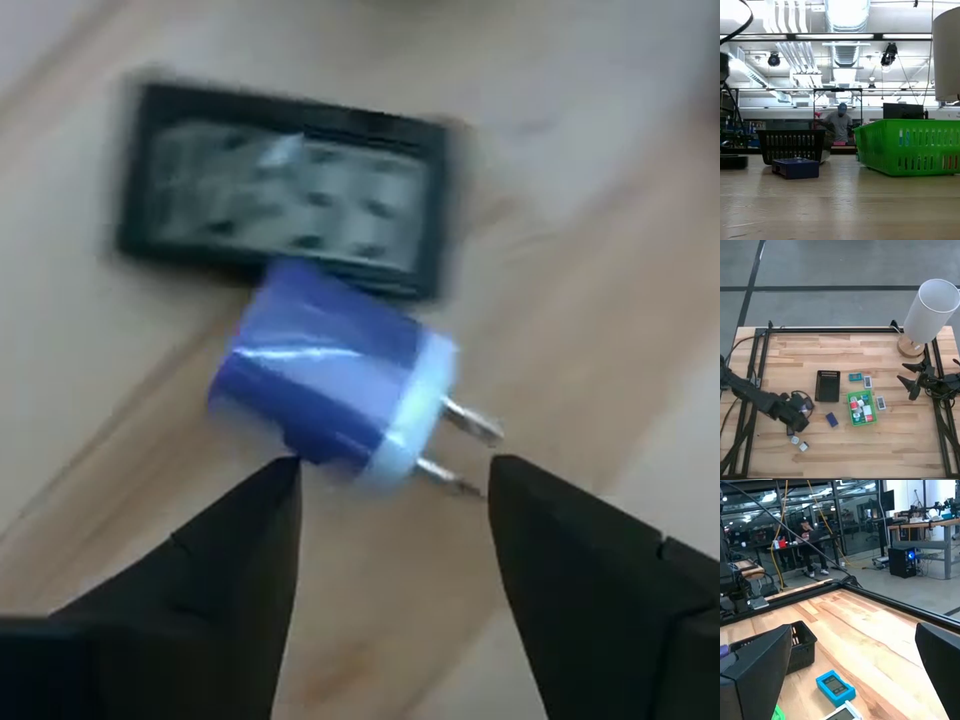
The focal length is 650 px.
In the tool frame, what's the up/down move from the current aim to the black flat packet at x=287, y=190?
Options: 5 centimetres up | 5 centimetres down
5 centimetres up
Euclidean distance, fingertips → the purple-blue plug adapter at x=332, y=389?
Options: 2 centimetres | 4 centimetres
2 centimetres
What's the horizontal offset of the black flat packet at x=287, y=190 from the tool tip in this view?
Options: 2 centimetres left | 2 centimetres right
2 centimetres left
